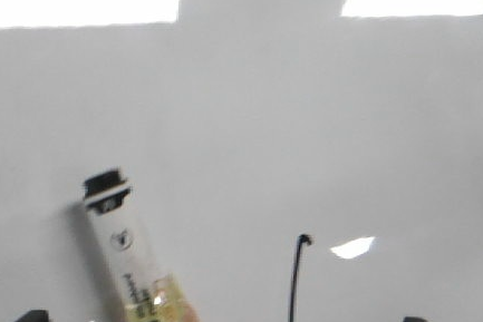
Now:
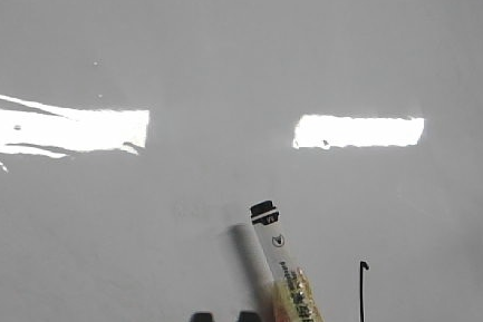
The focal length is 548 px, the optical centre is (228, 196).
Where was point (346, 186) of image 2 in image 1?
[284, 125]
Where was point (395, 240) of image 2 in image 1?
[358, 199]
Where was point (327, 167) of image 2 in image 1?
[253, 97]
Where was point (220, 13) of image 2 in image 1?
out of view
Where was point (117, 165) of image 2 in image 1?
out of view
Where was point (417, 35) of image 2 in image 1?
out of view
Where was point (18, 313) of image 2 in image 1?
out of view
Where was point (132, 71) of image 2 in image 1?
out of view
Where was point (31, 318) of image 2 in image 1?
out of view
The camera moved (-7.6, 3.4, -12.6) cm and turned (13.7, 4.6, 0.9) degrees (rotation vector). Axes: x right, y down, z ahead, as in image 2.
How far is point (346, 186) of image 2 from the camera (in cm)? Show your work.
Same point in image 1: (284, 125)
Lens distortion: small
Without the rotation = (284, 125) rotated by (-13.7, -4.6, -0.9) degrees = (239, 256)
Disparity in x = 239 − 346 = -107 px
Pixels from centre = 239 − 228 = 11 px
Depth = (focal length × move right − pixels from centre × move ahead) ÷ disparity = (548 × (-7.6) − 11 × (-12.6)) ÷ (-107) = (-4164.8 − (-138.6)) ÷ (-107) = -4026.2 ÷ (-107) = 37.6 cm
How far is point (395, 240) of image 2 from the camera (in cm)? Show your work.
Same point in image 1: (358, 199)
Lens distortion: small
Without the rotation = (358, 199) rotated by (-13.7, -4.6, -0.9) degrees = (316, 330)
Disparity in y = 330 − 240 = 90 px
Pixels from centre = 330 − 196 = 134 px
Depth = (focal length × move down − pixels from centre × move ahead) ÷ disparity = (548 × 3.4 − 134 × (-12.6)) ÷ 90 = (1863.2 − (-1688.4)) ÷ 90 = 3551.6 ÷ 90 = 39.5 cm
